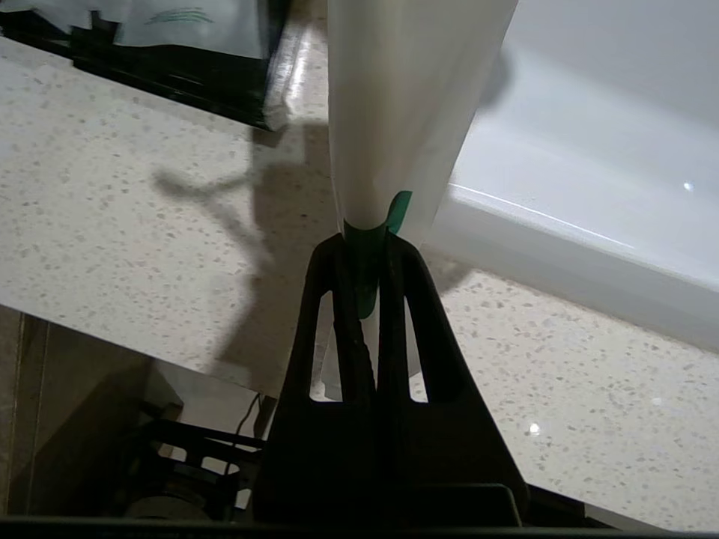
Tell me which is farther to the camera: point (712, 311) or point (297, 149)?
point (712, 311)

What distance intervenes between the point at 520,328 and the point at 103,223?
0.835 feet

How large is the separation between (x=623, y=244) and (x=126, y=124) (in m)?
0.294

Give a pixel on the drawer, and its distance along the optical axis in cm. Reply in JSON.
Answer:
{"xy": [174, 71], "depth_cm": 21.3}

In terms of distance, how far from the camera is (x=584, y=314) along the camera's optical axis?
293mm

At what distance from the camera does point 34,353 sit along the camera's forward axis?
26.14 inches

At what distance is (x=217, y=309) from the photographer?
0.295m

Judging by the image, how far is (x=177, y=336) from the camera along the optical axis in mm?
303

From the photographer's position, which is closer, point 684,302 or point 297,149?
point 297,149

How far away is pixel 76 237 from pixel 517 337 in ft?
0.887

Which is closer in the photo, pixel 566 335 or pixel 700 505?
pixel 566 335

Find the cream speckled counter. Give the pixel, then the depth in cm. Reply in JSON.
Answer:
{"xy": [31, 186], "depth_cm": 26.8}

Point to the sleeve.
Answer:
(398, 96)

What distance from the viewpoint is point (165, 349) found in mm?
307

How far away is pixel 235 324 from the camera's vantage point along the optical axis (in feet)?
0.981

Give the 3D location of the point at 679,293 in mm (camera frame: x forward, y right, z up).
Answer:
(301, 188, -14)

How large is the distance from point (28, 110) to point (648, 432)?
0.418 metres

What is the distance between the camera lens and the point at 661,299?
0.973 ft

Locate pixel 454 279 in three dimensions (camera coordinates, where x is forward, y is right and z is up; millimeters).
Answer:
(286, 54, -6)

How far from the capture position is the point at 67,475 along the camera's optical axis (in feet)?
3.070
